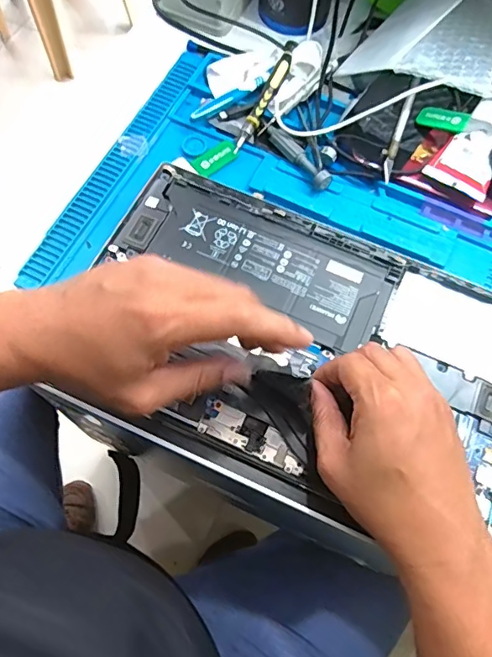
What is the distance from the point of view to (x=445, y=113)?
0.46 metres

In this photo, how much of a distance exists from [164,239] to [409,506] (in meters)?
0.28

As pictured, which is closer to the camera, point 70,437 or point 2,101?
point 70,437

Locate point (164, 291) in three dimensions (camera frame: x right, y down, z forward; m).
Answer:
(-0.045, -0.020, 0.269)

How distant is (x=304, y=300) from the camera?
1.343 feet

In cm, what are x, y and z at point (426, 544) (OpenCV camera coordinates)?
(9.8, 11.8, 26.9)

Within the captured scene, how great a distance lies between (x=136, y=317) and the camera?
262 millimetres

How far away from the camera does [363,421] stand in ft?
0.96

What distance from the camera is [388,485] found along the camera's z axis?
278 mm

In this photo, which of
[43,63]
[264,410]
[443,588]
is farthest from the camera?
[43,63]

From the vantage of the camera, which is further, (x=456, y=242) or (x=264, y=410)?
(x=456, y=242)

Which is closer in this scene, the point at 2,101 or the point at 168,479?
the point at 168,479

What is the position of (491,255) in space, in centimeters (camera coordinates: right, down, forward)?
(22.1, -6.5, 44.4)

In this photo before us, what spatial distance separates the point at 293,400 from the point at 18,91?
1.60m

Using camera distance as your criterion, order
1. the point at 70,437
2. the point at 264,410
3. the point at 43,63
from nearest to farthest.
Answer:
the point at 264,410
the point at 70,437
the point at 43,63

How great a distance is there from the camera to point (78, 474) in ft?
3.35

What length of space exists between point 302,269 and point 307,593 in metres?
0.33

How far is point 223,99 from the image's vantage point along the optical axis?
1.581 ft

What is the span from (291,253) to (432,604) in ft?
0.90

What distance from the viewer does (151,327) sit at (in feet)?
0.85

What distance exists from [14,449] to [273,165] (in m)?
0.43

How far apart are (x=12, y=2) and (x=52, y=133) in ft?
1.38

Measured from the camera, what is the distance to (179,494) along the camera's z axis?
104.9cm
